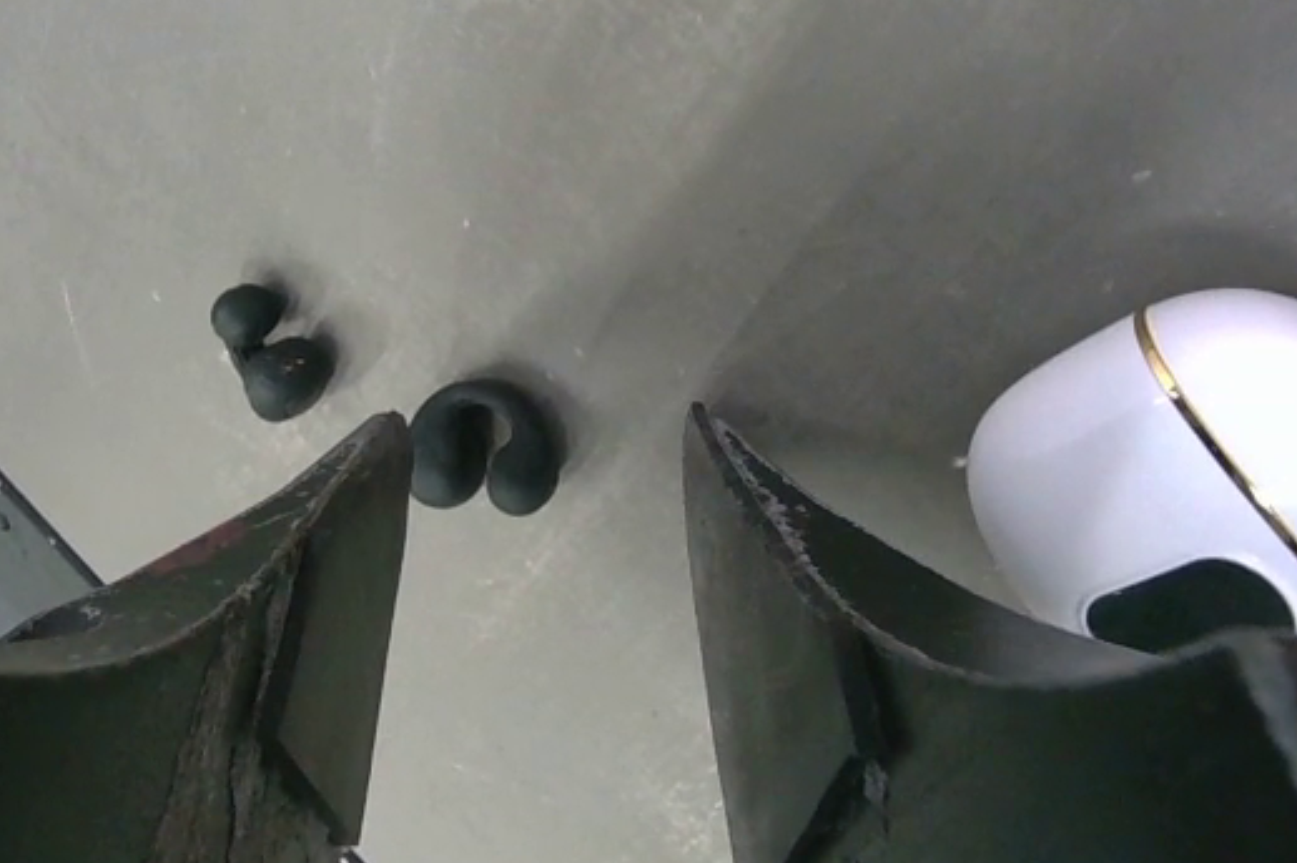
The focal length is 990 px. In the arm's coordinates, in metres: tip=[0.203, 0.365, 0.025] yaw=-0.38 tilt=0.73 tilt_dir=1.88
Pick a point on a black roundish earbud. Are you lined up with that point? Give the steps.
Black roundish earbud: at (457, 420)
Where the gripper would land if it went straight down: (587, 403)
Gap right in the image: about -0.021 m
Gap up in the image: about -0.006 m
Image right, in the arm's axes = (cos(yaw), sin(yaw)) = (cos(-0.38), sin(-0.38)) = (0.929, -0.371)
Image up, in the arm's axes = (-sin(yaw), cos(yaw)) = (0.371, 0.929)
Move = gap right * image right + gap up * image up = -0.021 * (0.929, -0.371) + (-0.006) * (0.371, 0.929) = (-0.022, 0.002) m
New position = tip + move = (0.203, 0.365) + (-0.022, 0.002) = (0.181, 0.367) m
Distance to move = sqrt((-0.022)^2 + 0.002^2) = 0.022 m
Lined up (within 0.02 m)? 0.022 >= 0.02, so no
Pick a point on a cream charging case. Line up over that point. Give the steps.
Cream charging case: at (1170, 482)
Where the gripper would land if it went straight down: (587, 403)
Gap right in the image: about 0.080 m
Gap up in the image: about 0.019 m, after correcting for the viewing angle (in raw pixels, the point is below the landing spot)
Image right, in the arm's axes = (cos(yaw), sin(yaw)) = (cos(-0.38), sin(-0.38)) = (0.929, -0.371)
Image up, in the arm's axes = (-sin(yaw), cos(yaw)) = (0.371, 0.929)
Move = gap right * image right + gap up * image up = 0.080 * (0.929, -0.371) + 0.019 * (0.371, 0.929) = (0.081, -0.012) m
New position = tip + move = (0.203, 0.365) + (0.081, -0.012) = (0.284, 0.353) m
Distance to move = sqrt(0.081^2 + (-0.012)^2) = 0.082 m
Lined up before moving (within 0.02 m)? 0.082 >= 0.02, so no
